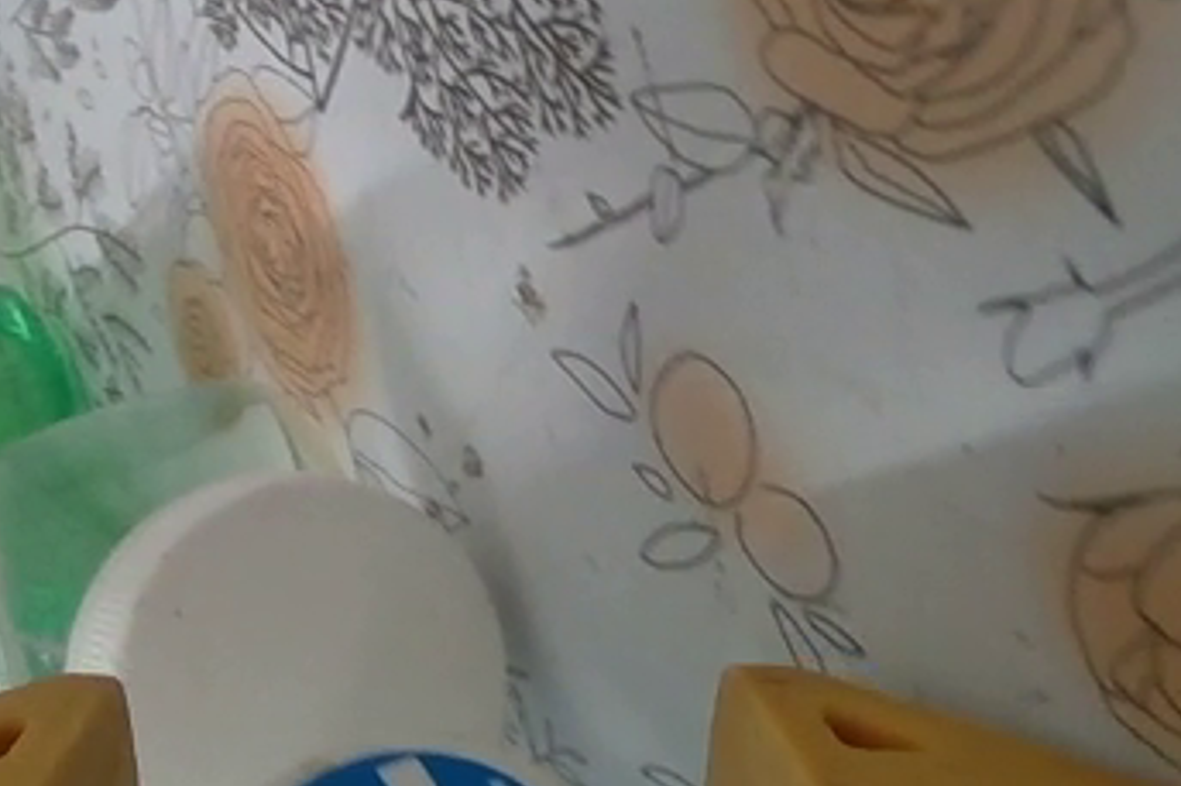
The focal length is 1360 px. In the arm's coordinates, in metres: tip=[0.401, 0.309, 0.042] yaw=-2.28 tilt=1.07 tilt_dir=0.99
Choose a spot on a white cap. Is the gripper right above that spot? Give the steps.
White cap: pixel (286, 629)
Where the gripper would land: (423, 740)
Gap right in the image ≈ -0.028 m
Gap up in the image ≈ -0.017 m (as if seen from straight overhead; perspective puts the point's pixel above the landing spot)
Image right, in the arm's axes = (cos(yaw), sin(yaw)) = (cos(-2.28), sin(-2.28)) = (-0.651, -0.759)
Image up, in the arm's axes = (-sin(yaw), cos(yaw)) = (0.759, -0.651)
Move = gap right × image right + gap up × image up = -0.028 × (-0.651, -0.759) + (-0.017) × (0.759, -0.651) = (0.005, 0.032) m
New position = tip + move = (0.401, 0.309) + (0.005, 0.032) = (0.406, 0.341) m
Length of the move = √(0.005² + 0.032²) = 0.032 m
Lined up (within 0.02 m)? 0.032 ≥ 0.02, so no
